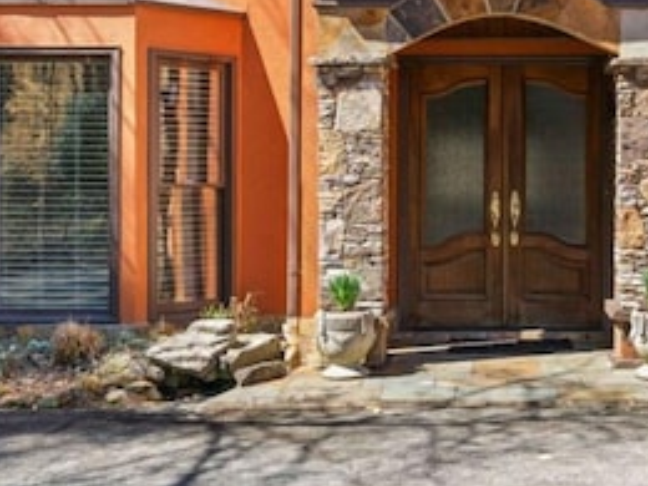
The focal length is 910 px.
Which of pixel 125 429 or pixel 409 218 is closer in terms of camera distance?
pixel 125 429

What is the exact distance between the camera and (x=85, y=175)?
343 inches

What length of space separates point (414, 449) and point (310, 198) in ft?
10.8

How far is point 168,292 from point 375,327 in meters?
2.13

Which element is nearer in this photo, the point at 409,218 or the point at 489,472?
the point at 489,472

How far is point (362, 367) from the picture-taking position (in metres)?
7.94

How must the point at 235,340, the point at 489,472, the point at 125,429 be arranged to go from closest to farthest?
the point at 489,472
the point at 125,429
the point at 235,340

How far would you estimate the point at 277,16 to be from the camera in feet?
29.0

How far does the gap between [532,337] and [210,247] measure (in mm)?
3224

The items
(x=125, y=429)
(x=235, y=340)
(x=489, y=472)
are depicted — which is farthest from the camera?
(x=235, y=340)

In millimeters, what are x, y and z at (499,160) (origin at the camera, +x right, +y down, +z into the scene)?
(1763, -821, 9036)

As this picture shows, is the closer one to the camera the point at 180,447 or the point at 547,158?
the point at 180,447

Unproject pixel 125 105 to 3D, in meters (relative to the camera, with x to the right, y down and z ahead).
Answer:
(-1.70, -1.23, 8.46)

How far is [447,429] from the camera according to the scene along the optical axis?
6.33 m

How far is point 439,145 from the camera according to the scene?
9241mm

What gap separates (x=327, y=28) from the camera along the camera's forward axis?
7860 millimetres

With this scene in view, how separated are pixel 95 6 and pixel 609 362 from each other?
5.50 meters

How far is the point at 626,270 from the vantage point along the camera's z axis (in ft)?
24.4

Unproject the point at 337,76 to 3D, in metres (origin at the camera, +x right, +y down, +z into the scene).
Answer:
(0.12, -1.44, 7.87)

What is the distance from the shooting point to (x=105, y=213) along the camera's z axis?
8.69 metres

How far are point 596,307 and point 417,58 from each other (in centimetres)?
311

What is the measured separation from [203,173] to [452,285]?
268 centimetres

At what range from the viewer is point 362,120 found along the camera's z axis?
784cm
